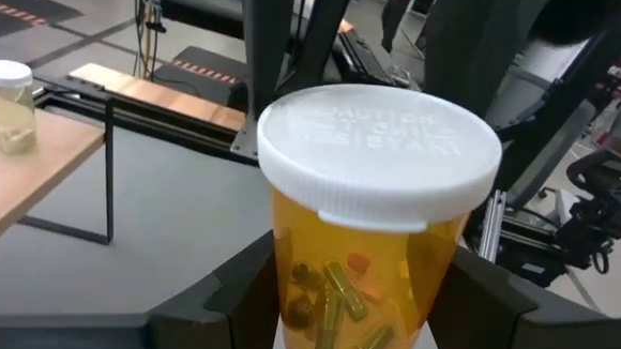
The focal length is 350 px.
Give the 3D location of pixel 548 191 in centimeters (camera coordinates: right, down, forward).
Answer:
(186.5, 12.9, 265.0)

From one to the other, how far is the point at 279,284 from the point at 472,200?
5.1cm

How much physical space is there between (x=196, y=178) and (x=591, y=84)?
1.864 feet

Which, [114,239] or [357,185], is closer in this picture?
[357,185]

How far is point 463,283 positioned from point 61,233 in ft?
1.42

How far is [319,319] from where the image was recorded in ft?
0.24

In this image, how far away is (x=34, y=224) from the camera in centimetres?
37.5

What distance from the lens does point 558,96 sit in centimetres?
48.1

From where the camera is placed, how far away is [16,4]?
2569mm

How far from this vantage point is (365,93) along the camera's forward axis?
7.6cm

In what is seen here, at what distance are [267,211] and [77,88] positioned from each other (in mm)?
380

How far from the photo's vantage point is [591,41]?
1.469 feet

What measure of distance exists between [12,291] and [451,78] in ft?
1.33

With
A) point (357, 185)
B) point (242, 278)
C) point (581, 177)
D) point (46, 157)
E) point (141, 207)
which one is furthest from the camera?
point (581, 177)

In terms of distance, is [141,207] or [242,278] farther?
[141,207]

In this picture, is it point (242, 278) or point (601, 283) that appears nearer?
point (242, 278)

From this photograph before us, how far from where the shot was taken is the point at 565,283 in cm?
200.1

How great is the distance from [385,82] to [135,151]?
0.63 meters

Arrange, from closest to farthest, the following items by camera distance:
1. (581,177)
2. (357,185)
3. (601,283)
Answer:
1. (357,185)
2. (601,283)
3. (581,177)

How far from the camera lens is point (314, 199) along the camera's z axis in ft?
0.18

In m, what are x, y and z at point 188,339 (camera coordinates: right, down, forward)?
(-0.015, 0.021, 0.043)

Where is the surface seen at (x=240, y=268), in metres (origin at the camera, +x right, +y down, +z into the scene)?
(-0.015, 0.021, 0.077)

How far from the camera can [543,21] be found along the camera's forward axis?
0.14 m
